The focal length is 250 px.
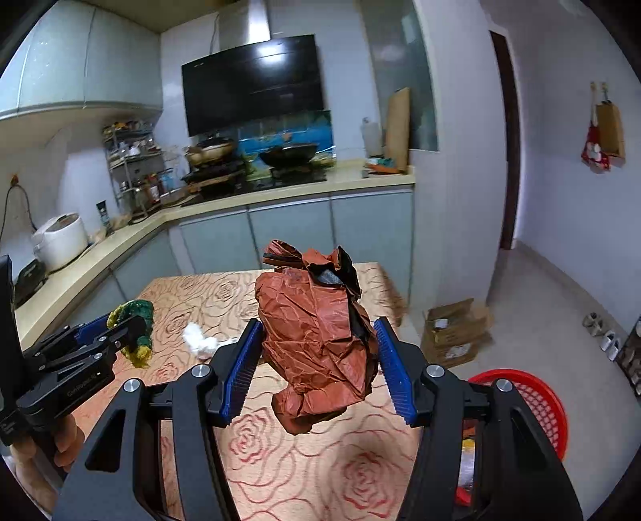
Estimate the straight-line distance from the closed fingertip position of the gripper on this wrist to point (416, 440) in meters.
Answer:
0.207

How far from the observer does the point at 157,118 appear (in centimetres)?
120.1

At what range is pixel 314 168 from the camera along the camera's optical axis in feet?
4.525

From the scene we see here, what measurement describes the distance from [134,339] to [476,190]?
3.300ft

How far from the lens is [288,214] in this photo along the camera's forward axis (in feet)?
3.457

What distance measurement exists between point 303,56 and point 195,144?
2.874ft

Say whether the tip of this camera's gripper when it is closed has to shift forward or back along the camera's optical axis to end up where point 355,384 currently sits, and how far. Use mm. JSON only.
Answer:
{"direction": "back", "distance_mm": 41}

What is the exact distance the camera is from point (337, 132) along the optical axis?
4.538ft

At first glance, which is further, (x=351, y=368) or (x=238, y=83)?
(x=238, y=83)

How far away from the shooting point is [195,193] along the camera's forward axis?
137.7 cm

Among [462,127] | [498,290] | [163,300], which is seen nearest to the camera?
[163,300]

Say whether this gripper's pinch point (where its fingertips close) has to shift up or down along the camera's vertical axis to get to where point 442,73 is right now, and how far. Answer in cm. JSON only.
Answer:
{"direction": "up", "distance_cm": 67.0}

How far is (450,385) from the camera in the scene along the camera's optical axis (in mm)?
64

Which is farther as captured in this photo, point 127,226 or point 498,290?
point 498,290

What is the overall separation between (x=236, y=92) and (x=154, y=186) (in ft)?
2.441

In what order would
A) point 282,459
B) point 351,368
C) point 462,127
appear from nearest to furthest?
point 351,368 < point 282,459 < point 462,127

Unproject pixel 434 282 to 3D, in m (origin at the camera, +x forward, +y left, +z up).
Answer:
(0.968, -0.492, -0.081)

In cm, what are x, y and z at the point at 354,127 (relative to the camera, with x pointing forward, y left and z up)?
(136.8, -22.7, 85.2)

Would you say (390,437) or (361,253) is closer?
(390,437)

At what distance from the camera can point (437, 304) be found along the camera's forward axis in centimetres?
99.4

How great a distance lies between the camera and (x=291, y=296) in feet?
0.356

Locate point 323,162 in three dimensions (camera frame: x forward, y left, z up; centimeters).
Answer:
(143.0, -3.0, 61.9)

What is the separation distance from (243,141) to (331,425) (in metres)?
1.566

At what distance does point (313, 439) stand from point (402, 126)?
3.697ft

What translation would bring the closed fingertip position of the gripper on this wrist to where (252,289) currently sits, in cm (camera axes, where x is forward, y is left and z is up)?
(40.3, 14.6, -2.1)

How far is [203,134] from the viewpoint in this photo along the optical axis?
51.56 inches

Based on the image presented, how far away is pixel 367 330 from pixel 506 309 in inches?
62.79
